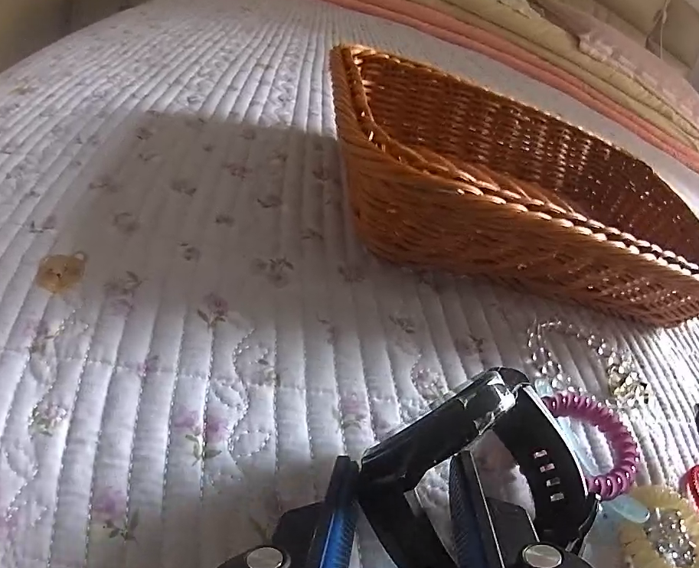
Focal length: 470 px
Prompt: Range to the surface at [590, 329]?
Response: 9 inches

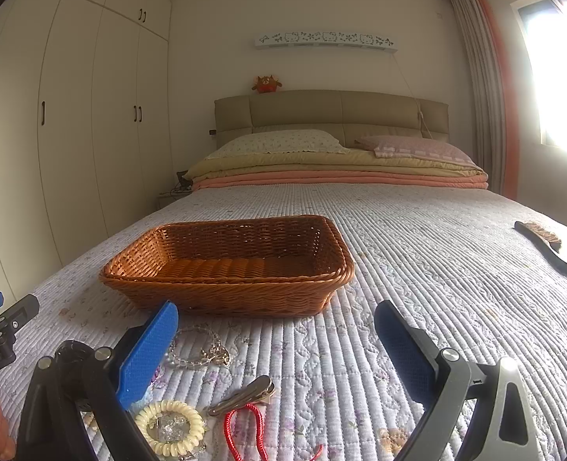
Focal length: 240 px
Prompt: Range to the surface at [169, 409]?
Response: 5 inches

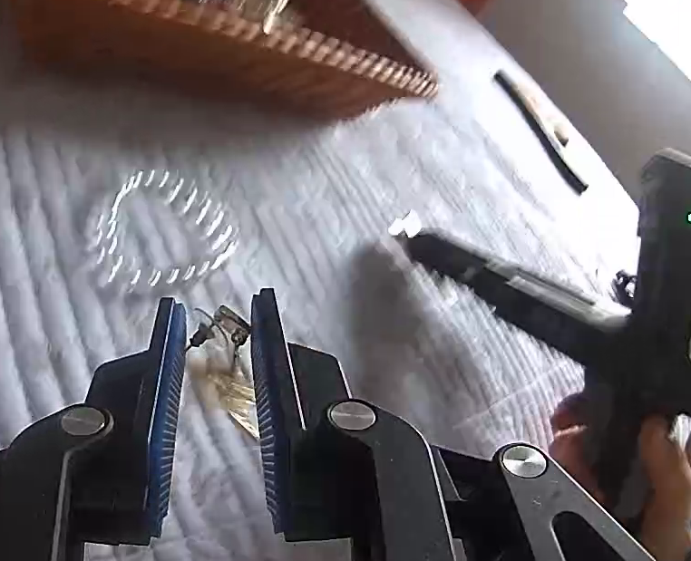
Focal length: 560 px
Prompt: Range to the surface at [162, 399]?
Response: 3 inches

